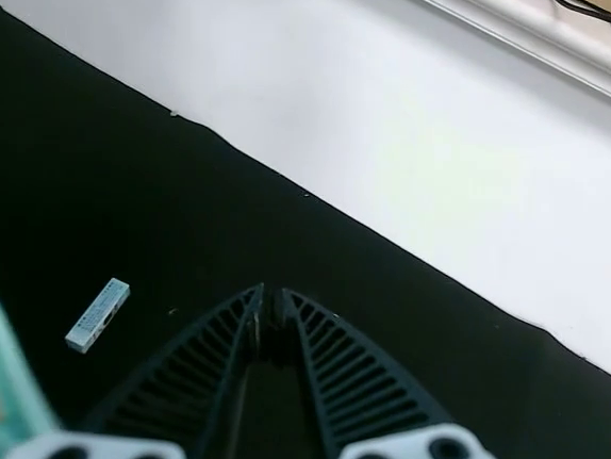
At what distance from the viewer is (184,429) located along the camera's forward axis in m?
0.085

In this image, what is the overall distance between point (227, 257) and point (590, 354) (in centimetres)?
37.4

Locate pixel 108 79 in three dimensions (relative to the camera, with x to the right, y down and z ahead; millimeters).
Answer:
(-240, -183, 581)

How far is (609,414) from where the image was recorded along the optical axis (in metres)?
0.459

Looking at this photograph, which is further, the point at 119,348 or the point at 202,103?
the point at 202,103

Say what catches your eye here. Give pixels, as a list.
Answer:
- pale eraser [98,315]

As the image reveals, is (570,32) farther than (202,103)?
No

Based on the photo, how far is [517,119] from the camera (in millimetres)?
389

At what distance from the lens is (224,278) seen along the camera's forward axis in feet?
1.503

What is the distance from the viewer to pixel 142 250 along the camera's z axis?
0.456m

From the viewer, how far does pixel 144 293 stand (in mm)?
429

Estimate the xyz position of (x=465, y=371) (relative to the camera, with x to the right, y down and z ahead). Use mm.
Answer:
(147, 130, 453)

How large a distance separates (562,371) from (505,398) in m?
0.076

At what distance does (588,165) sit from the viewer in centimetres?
38.6

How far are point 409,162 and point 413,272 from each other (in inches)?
4.68

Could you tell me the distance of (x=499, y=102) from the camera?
15.23 inches

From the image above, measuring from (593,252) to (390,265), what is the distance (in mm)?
181
